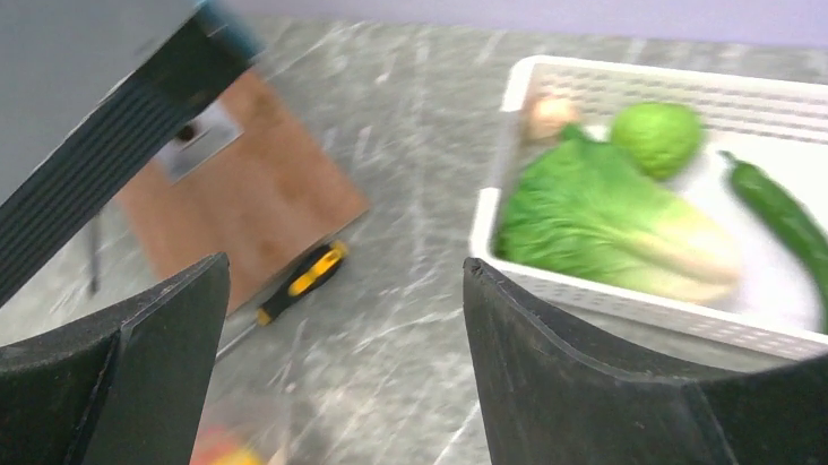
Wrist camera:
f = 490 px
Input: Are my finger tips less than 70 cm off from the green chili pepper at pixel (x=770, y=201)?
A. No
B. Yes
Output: B.
